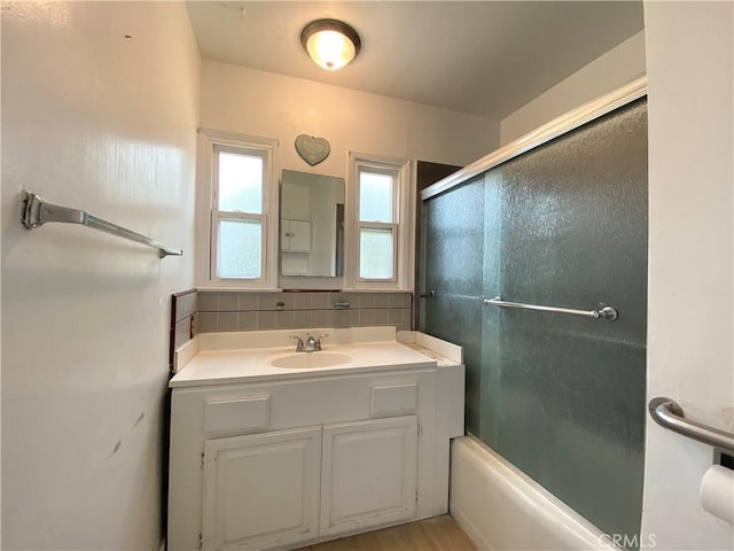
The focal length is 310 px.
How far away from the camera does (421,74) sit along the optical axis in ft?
6.48

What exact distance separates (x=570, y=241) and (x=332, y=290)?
54.3 inches

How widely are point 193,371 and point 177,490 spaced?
1.56 ft

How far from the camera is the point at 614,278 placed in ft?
3.51

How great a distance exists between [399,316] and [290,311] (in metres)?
0.77

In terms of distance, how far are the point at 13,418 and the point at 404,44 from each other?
2.07m

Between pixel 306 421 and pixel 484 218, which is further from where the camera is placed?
pixel 484 218

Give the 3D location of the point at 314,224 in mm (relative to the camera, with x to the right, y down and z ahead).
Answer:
(-344, -336, 2070)

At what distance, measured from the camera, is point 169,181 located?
1306 mm

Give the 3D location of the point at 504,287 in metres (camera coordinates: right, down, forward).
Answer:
(0.68, 0.06, 1.57)

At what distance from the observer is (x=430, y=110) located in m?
2.35

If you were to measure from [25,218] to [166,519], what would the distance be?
142 cm

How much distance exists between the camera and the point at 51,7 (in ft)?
1.88

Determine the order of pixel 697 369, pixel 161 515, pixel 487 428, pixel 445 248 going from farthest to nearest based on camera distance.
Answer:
pixel 445 248 → pixel 487 428 → pixel 161 515 → pixel 697 369

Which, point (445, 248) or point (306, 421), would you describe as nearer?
point (306, 421)

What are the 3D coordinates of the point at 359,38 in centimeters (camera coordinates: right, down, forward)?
(-4, -126, 168)

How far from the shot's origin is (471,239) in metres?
1.84

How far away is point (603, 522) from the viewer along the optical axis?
109 centimetres

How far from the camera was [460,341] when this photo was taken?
75.1 inches

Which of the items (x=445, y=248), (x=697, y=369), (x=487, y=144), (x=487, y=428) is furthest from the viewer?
(x=487, y=144)

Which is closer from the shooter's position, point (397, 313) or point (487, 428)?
point (487, 428)

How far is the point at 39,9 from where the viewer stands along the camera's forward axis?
54 centimetres

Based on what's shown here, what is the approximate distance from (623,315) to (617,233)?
274 millimetres
